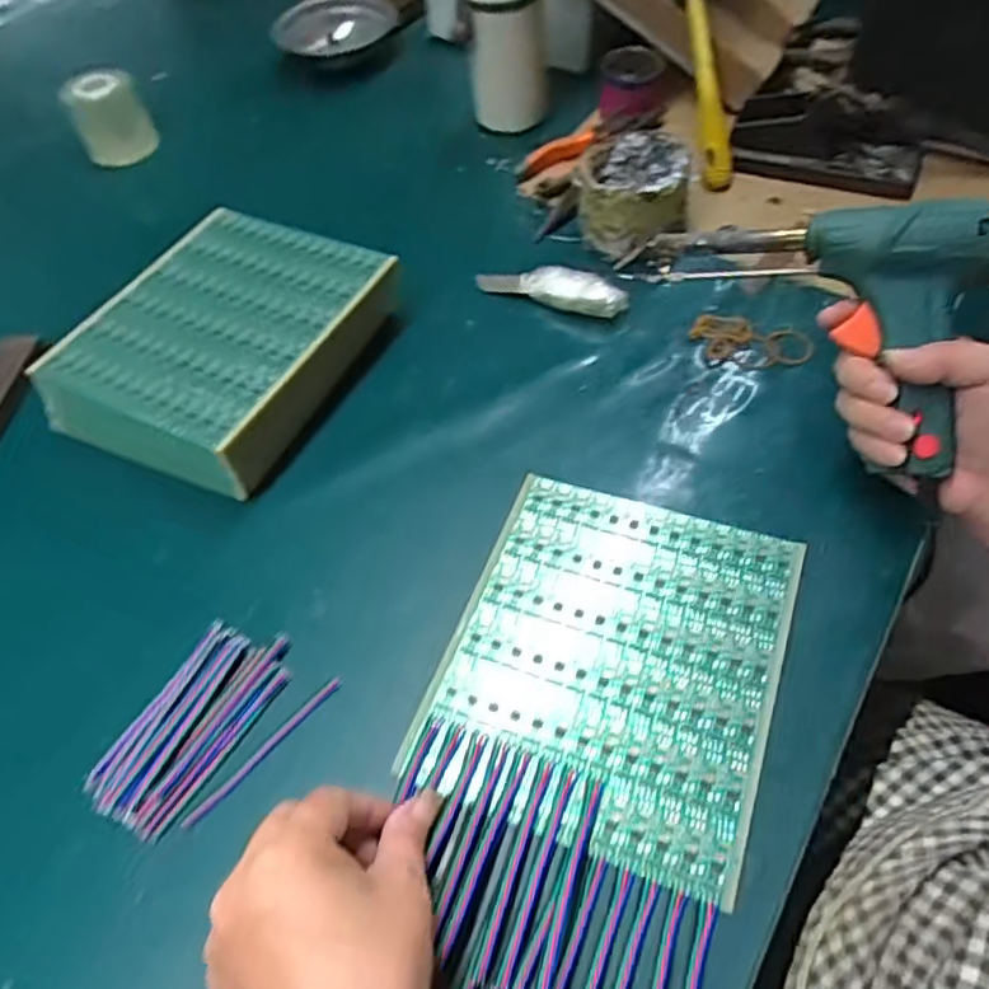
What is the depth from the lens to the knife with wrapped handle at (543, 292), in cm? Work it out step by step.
Edges: (477, 275), (626, 308)
Actual size across the view ≈ 11.3 cm
Apparent size = √((626 − 477)² + (308 − 275)²) = 153 px
Focal length ≈ 740 px
Distance from the camera = focal length × actual size ÷ apparent size = 740 × 11.3 ÷ 153 = 54.7 cm
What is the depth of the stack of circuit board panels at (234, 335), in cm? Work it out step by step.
Edges: (28, 375), (396, 259)
Actual size across the view ≈ 27.0 cm
Apparent size = √((396 − 28)² + (375 − 259)²) = 386 px
Distance from the camera = focal length × actual size ÷ apparent size = 740 × 27.0 ÷ 386 = 51.8 cm
